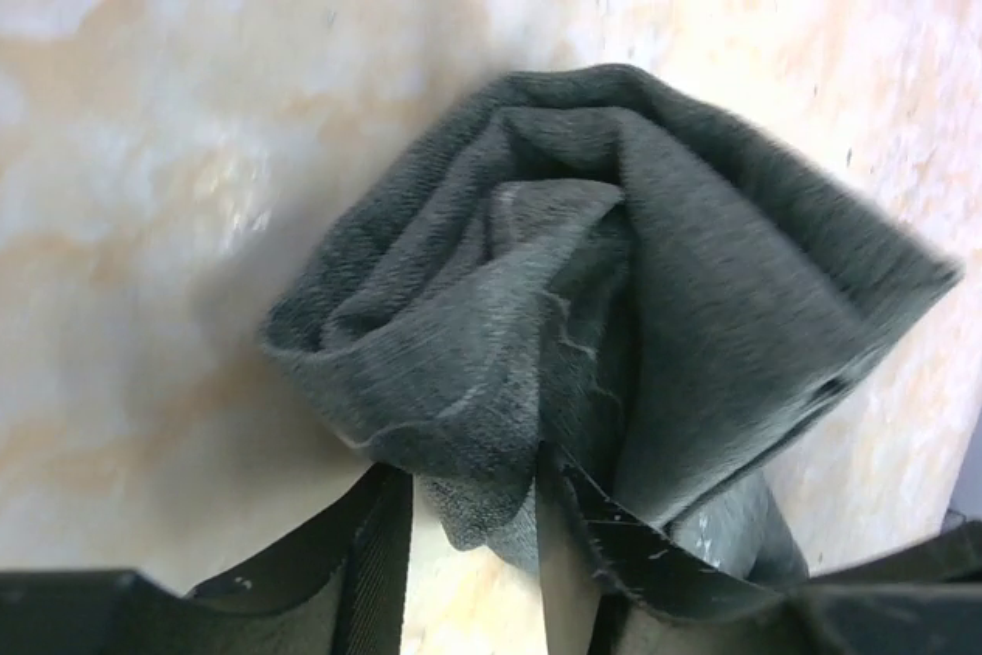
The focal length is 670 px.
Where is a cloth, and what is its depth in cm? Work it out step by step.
Pixel: (598, 283)
Edges: (446, 531), (738, 118)
Apparent span = √((738 - 446)² + (531 - 118)²) = 506 px
Physical span ≈ 10.9 cm
Depth = focal length · physical span / apparent span = 670 · 10.9 / 506 = 14.4 cm
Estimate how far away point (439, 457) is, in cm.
12.8
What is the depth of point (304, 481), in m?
0.14
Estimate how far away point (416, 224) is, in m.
0.13
